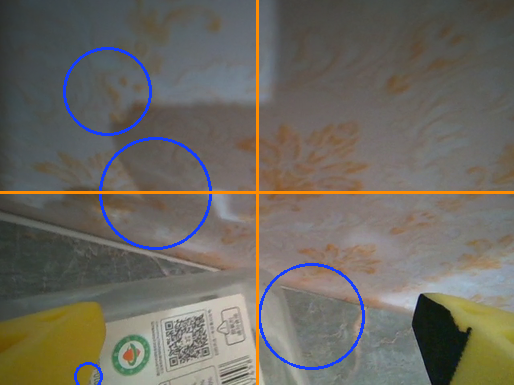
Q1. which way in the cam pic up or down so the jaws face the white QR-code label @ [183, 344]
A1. down

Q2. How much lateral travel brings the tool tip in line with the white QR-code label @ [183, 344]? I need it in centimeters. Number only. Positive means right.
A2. -2.7

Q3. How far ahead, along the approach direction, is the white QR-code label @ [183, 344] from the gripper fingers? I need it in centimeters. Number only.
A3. 1.1

